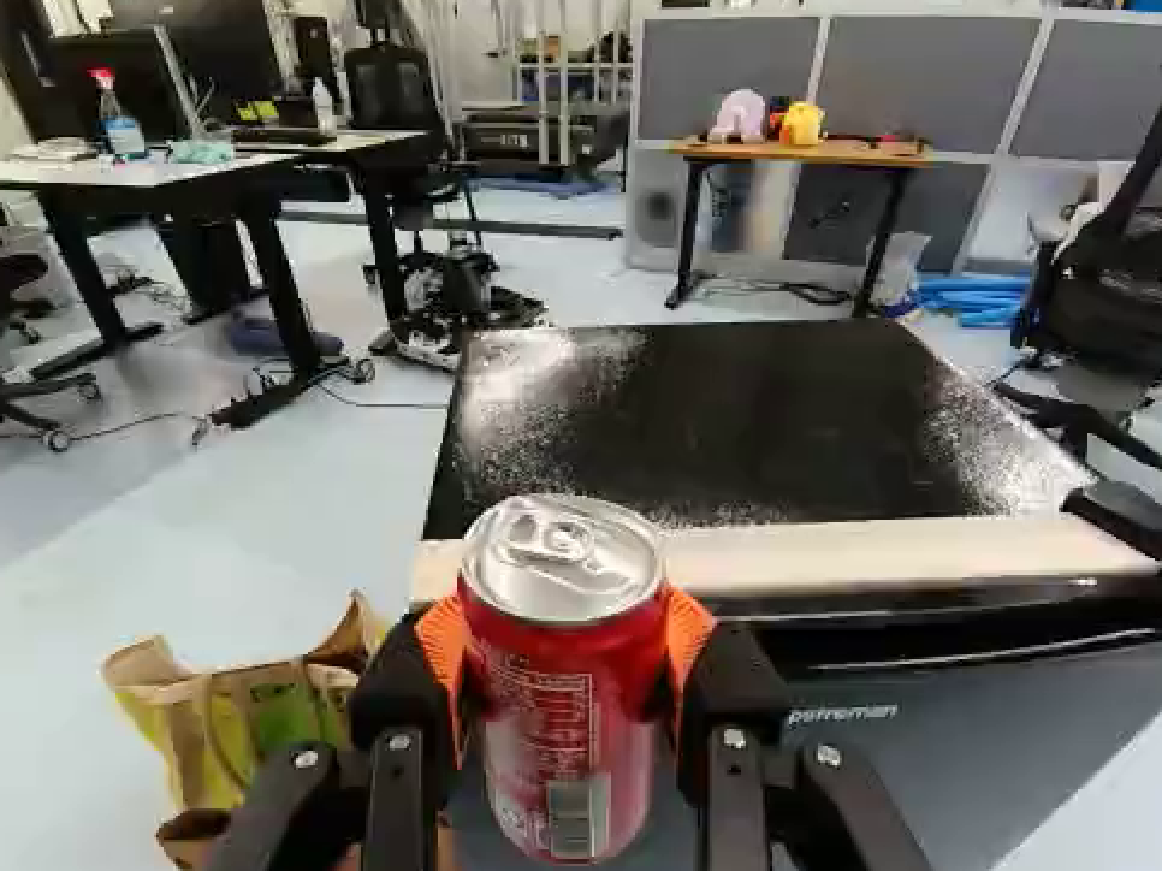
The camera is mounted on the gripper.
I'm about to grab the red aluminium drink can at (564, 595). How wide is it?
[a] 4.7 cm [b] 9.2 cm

[a]

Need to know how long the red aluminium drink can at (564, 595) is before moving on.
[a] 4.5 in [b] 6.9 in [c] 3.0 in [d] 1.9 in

[a]

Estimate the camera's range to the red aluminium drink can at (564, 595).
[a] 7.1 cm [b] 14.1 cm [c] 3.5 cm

[b]

